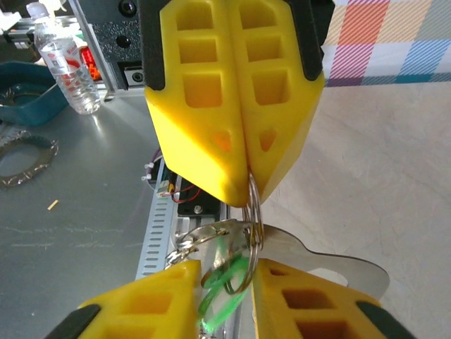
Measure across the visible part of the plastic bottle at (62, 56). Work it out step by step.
Real span ≈ 7.0 cm
Edge pixels: (47, 66), (77, 48)
Span in the image = sqrt((77 - 47)^2 + (66 - 48)^2) = 35 px
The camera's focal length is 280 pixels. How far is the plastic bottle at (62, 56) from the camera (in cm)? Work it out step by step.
Depth = focal length * real span / span in the image = 280 * 7.0 / 35 = 56.0 cm
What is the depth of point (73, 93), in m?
0.613
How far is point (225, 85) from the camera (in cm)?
7.5
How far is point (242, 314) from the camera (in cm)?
35.4
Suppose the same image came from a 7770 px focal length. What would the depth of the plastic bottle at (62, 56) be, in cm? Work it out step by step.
Depth = focal length * real span / span in the image = 7770 * 7.0 / 35 = 1554.0 cm
